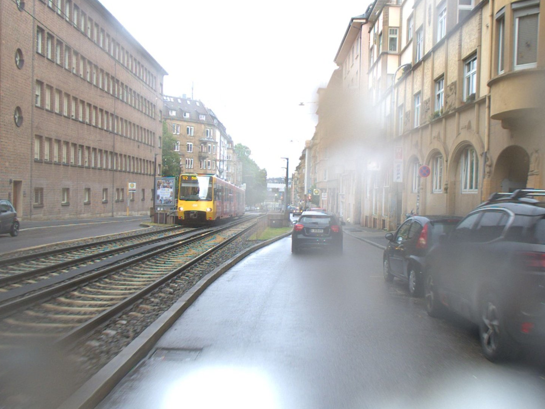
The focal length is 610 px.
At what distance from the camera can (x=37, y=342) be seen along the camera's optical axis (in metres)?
7.32

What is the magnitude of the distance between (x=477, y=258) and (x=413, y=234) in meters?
4.80

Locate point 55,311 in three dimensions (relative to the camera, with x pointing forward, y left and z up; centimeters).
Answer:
(950, 333, -157)

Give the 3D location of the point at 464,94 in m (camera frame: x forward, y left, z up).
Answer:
(23.57, -7.51, 4.09)

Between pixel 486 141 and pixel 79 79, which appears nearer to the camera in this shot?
pixel 486 141

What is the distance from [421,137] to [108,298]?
73.6 ft

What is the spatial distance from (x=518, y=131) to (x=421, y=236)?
8.50 metres

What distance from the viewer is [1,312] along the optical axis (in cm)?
847

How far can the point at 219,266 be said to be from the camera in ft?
50.9

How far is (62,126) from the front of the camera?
147 feet

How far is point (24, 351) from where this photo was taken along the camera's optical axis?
6.92 meters

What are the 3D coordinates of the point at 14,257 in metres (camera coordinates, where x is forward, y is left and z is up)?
(16.98, 7.05, -1.39)

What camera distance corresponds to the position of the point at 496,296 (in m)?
6.37

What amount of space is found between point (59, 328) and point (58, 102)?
3950cm

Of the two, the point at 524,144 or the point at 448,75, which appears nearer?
the point at 524,144

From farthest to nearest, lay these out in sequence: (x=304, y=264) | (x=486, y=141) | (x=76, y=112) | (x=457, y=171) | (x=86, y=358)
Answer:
(x=76, y=112), (x=457, y=171), (x=486, y=141), (x=304, y=264), (x=86, y=358)

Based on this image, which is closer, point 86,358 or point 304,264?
point 86,358

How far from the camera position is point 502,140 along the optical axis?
62.3 ft

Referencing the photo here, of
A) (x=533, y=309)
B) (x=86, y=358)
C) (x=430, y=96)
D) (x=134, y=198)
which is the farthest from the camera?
(x=134, y=198)

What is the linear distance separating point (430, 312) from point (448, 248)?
4.12 ft

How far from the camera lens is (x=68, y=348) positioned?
6632mm

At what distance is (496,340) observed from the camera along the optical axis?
5.74 m

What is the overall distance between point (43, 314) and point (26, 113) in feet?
107
